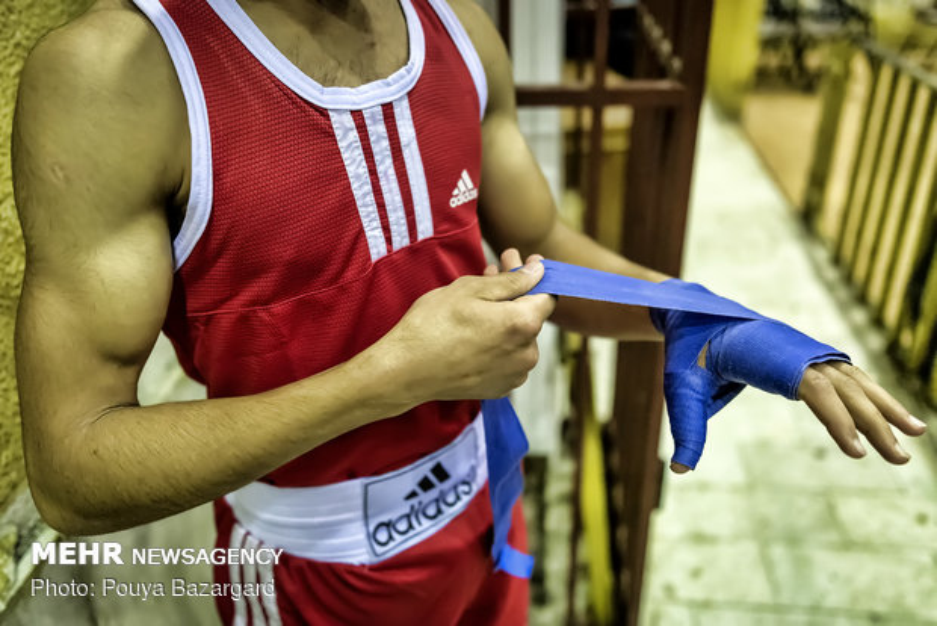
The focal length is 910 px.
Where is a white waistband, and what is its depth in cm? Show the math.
Location: (367, 507)
Endpoints: (253, 534), (485, 477)
Size in the image = √((485 - 253)² + (534 - 477)²) = 239 px
Real size ≈ 23.0 cm
Distance from the camera = focal length × real size / size in the image = 910 × 23.0 / 239 = 87.6 cm
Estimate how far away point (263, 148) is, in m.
0.695
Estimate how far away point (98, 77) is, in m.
0.640
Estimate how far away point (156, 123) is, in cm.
65.8
